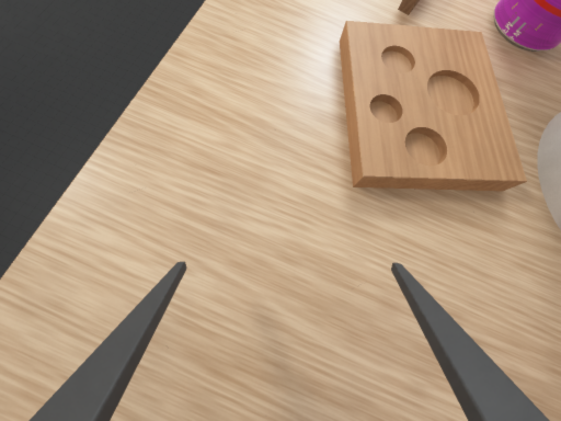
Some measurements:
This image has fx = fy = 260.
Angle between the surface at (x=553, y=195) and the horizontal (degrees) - 84°
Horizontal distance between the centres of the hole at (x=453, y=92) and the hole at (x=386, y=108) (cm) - 5.6 cm
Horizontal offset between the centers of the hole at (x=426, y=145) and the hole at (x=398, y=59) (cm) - 7.4 cm
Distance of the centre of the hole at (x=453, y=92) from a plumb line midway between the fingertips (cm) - 17.9 cm
